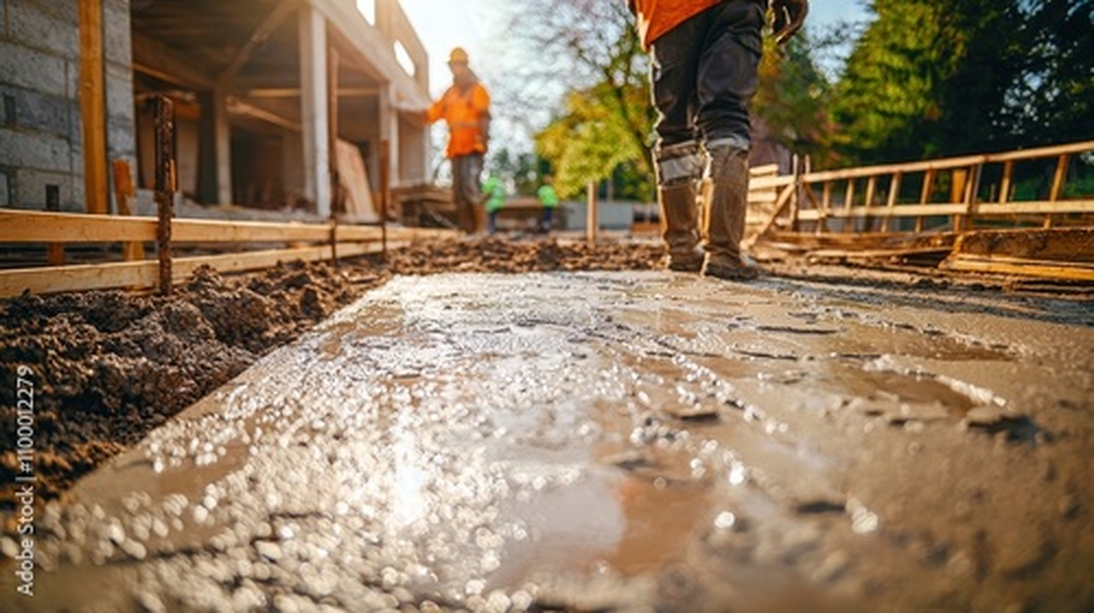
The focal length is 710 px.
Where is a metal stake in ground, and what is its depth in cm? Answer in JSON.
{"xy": [165, 184], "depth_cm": 187.0}
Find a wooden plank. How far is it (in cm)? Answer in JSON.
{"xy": [891, 169], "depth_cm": 469.4}
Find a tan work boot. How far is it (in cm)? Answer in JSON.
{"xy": [725, 215], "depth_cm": 247.9}
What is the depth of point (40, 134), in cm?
296.1
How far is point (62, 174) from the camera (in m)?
3.069
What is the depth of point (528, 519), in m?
1.021
